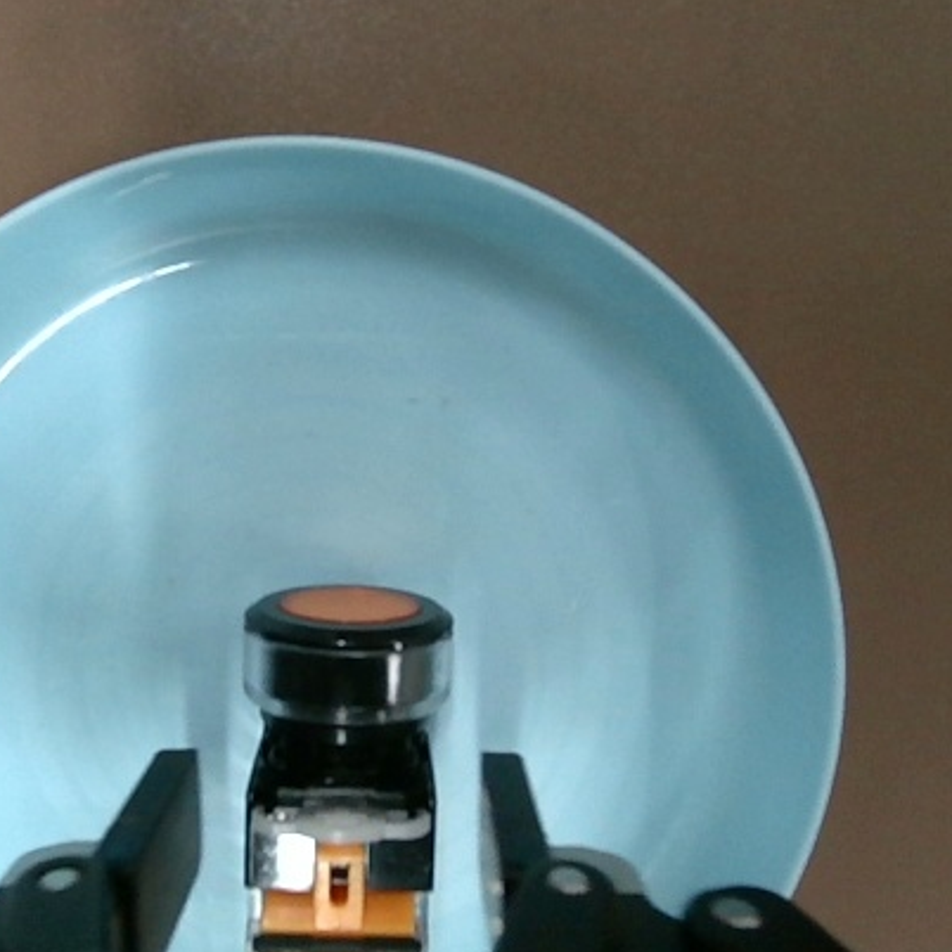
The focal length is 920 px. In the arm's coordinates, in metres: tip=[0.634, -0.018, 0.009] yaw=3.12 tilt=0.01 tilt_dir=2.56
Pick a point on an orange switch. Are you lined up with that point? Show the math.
Orange switch: pixel (344, 723)
Where the gripper would land: (335, 830)
Gap right in the image ≈ 0.003 m
Gap up in the image ≈ 0.028 m
Image right, in the arm's axes = (cos(yaw), sin(yaw)) = (cos(3.12), sin(3.12)) = (-1.000, 0.022)
Image up, in the arm's axes = (-sin(yaw), cos(yaw)) = (-0.022, -1.000)
Move = gap right × image right + gap up × image up = 0.003 × (-1.000, 0.022) + 0.028 × (-0.022, -1.000) = (-0.004, -0.028) m
Goal = tip + move = (0.634, -0.018) + (-0.004, -0.028) = (0.630, -0.046) m
Length of the move = √((-0.004)² + (-0.028)²) = 0.028 m
Lined up (within 0.02 m)? 0.028 ≥ 0.02, so no
